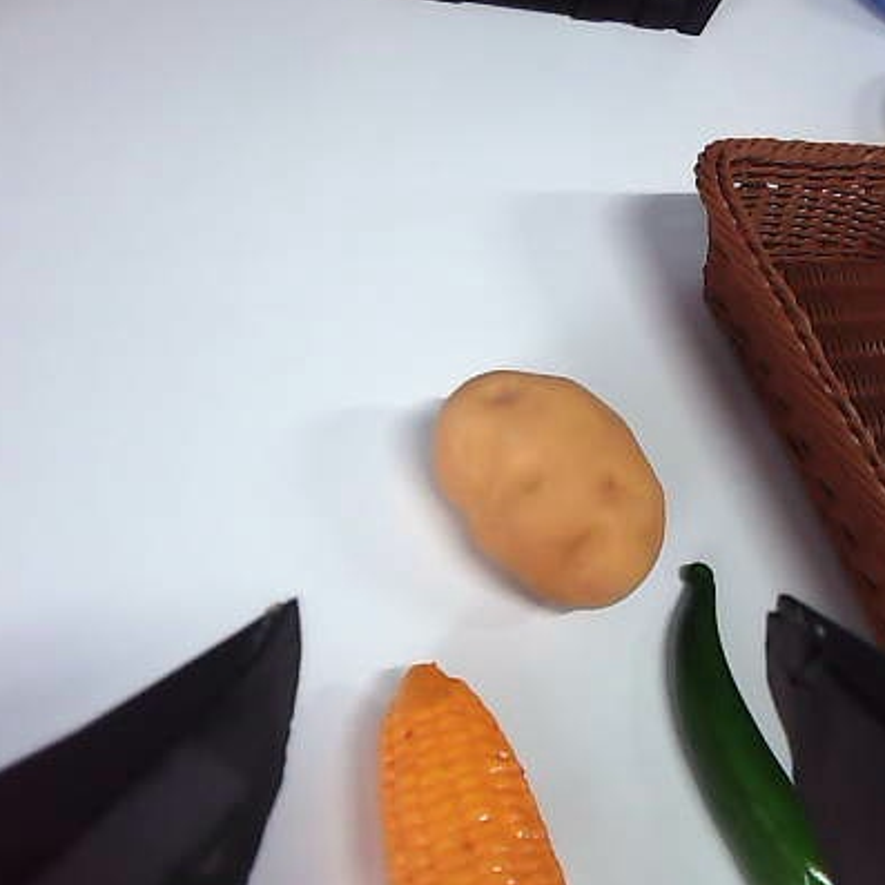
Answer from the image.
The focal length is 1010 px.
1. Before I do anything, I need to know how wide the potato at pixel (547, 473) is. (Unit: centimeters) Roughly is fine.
Just about 6 centimeters.
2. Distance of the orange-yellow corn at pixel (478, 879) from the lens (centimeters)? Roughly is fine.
I'd estimate 26 centimeters.
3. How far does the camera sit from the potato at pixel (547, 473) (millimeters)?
The depth is 324 millimeters.
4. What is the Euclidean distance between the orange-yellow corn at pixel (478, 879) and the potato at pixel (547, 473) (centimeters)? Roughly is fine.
Straight line: 12 centimeters.
